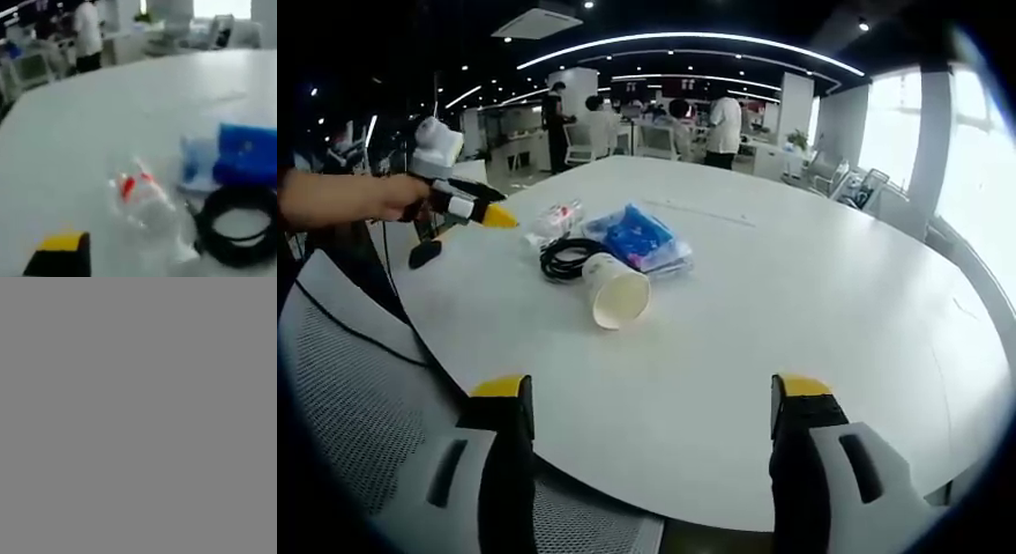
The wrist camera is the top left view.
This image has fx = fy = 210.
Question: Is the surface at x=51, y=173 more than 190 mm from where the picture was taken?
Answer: yes

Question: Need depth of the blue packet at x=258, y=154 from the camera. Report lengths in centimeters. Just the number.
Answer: 25.9

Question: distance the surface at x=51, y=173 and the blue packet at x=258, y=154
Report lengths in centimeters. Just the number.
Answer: 34.0

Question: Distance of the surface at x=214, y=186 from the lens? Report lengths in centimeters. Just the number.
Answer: 25.7

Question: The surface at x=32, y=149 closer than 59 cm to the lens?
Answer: yes

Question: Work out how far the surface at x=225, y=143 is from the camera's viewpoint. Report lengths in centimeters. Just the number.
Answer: 27.5

